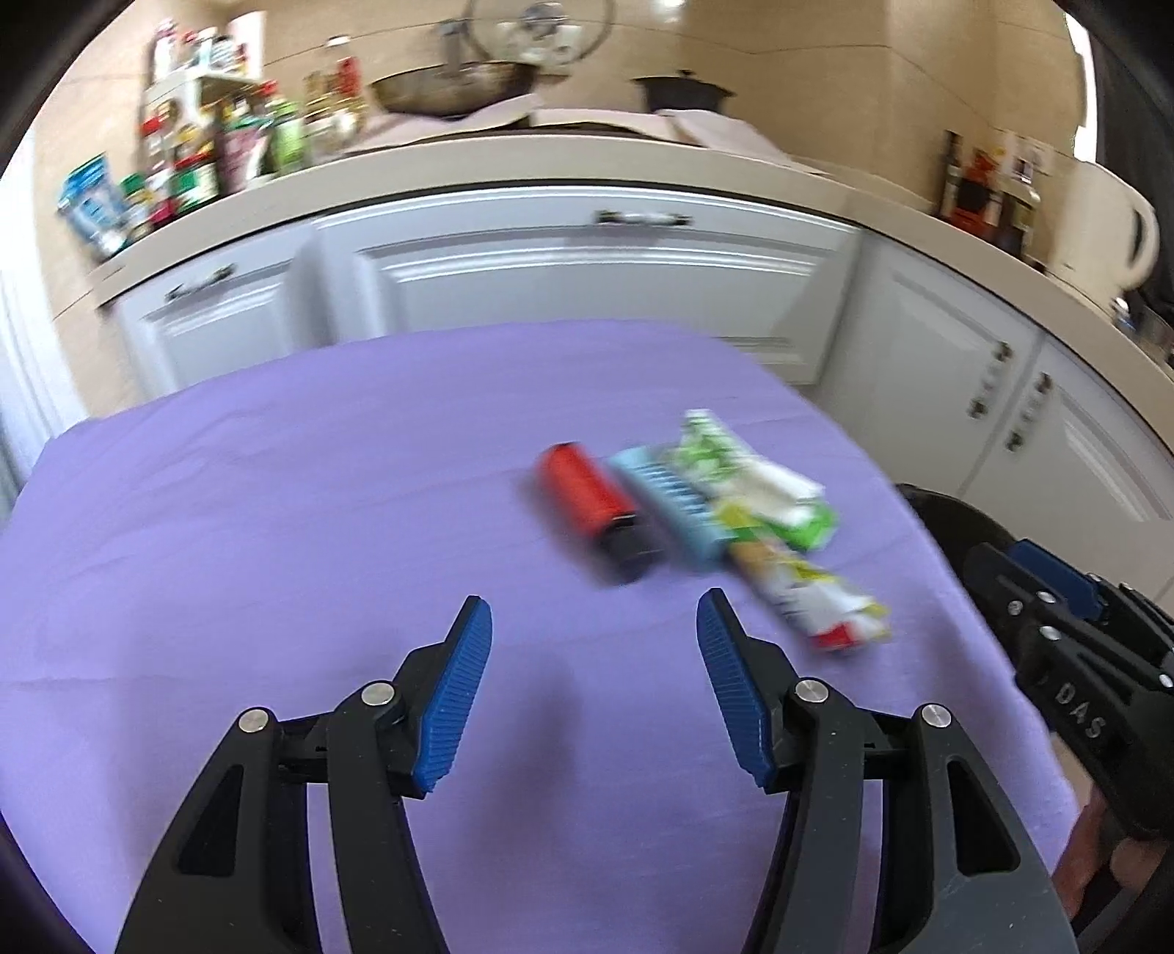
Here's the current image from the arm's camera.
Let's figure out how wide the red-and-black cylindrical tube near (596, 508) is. 26 millimetres
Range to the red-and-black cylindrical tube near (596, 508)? 189 millimetres
